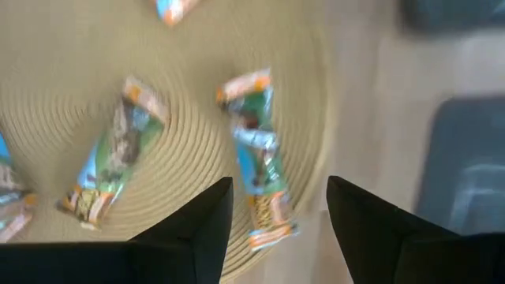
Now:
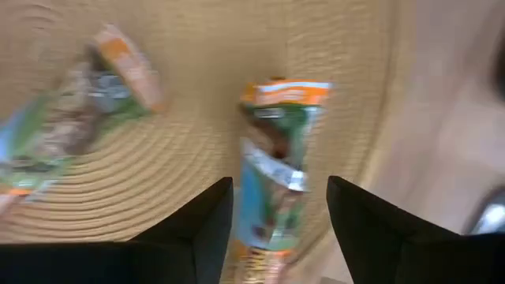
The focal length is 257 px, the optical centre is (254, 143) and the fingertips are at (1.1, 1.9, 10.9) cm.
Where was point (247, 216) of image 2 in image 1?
[246, 174]
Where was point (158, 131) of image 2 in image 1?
[176, 134]
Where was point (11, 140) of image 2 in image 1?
[95, 163]
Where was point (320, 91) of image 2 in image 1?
[265, 79]
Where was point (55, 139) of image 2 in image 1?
[118, 155]
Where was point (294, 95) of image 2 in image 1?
[249, 87]
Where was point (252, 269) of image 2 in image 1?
[260, 211]
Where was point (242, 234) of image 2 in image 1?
[247, 189]
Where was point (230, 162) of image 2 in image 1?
[226, 144]
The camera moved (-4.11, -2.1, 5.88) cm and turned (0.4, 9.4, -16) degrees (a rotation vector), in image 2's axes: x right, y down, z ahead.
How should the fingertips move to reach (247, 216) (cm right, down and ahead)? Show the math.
Match in image 1: (246, 174)
Lens distortion: small
Corrected for the turn = (246, 174) rotated by (-0.4, -9.4, 16) degrees = (195, 167)
Disparity in x = 195 - 247 = -52 px
Pixels from centre = 195 - 254 = -59 px
Depth = (focal length * move right - pixels from centre * move ahead) / disparity = (257 * (-4.11) - (-59) * 5.88) / (-52) = (-1056.27 - (-346.92)) / (-52) = -709.35 / (-52) = 13.6 cm
Right of the camera = (x - centre x) * depth / focal length = (247 - 254) * 13.6 / 257 = -0.4 cm
Down from the camera = (y - centre y) * depth / focal length = (216 - 143) * 13.6 / 257 = 3.9 cm
From the fingertips = (right, down, depth) - fingertips = (-0.4, 3.9, 13.6) - (1.1, 1.9, 10.9) = (-1.5, 2.0, 2.7) cm
Would closing now pinch that exact spot? no
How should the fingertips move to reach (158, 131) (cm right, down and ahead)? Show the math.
Match in image 1: (176, 134)
Lens distortion: small
Corrected for the turn = (176, 134) rotated by (-0.4, -9.4, 16) degrees = (133, 107)
Disparity in x = 133 - 158 = -25 px
Pixels from centre = 133 - 254 = -121 px
Depth = (focal length * move right - pixels from centre * move ahead) / disparity = (257 * (-4.11) - (-121) * 5.88) / (-25) = (-1056.27 - (-711.48)) / (-25) = -344.79 / (-25) = 13.8 cm
Right of the camera = (x - centre x) * depth / focal length = (158 - 254) * 13.8 / 257 = -5.2 cm
Down from the camera = (y - centre y) * depth / focal length = (131 - 143) * 13.8 / 257 = -0.6 cm
From the fingertips = (right, down, depth) - fingertips = (-5.2, -0.6, 13.8) - (1.1, 1.9, 10.9) = (-6.3, -2.5, 2.9) cm
Would closing now pinch that exact spot? no
